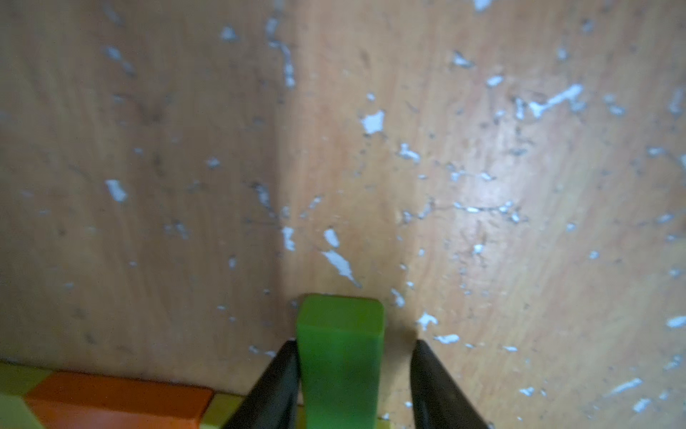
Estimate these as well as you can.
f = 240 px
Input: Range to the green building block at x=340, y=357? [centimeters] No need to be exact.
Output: 8
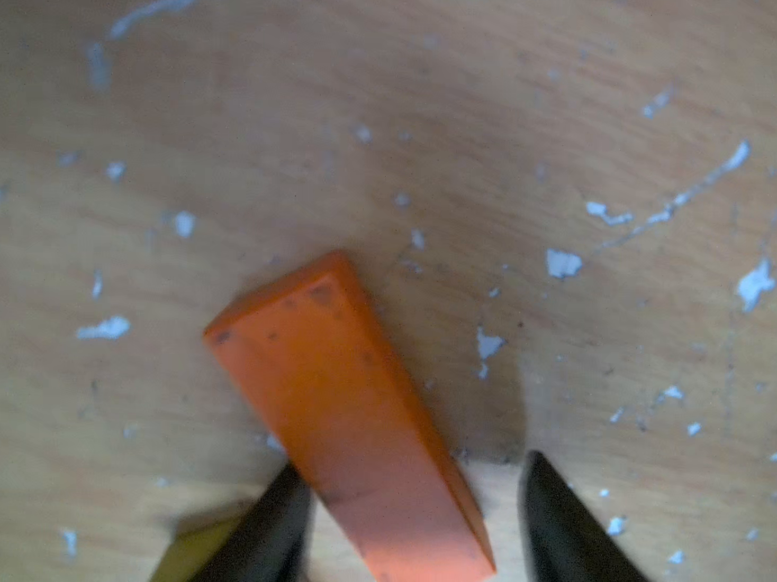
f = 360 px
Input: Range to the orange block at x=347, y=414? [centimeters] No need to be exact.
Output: 7
